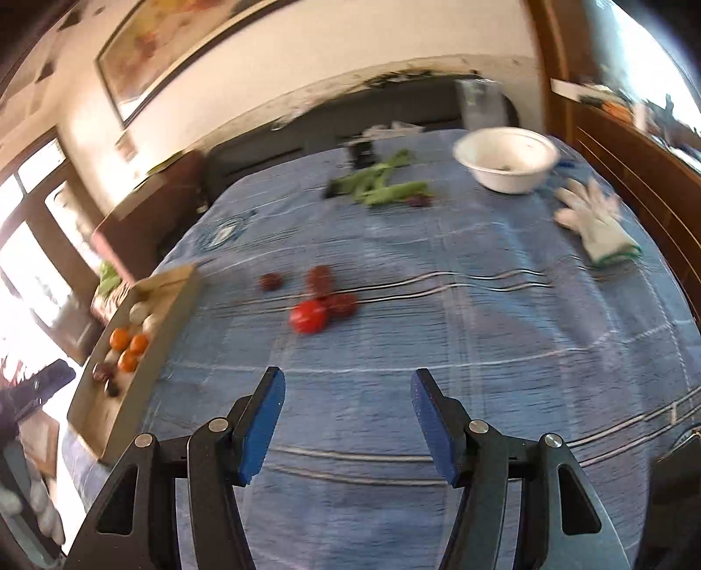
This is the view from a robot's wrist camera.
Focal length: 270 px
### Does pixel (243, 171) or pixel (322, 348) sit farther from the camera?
Pixel (243, 171).

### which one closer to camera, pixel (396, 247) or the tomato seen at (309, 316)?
The tomato seen at (309, 316).

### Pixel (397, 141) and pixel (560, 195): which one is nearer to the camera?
Pixel (560, 195).

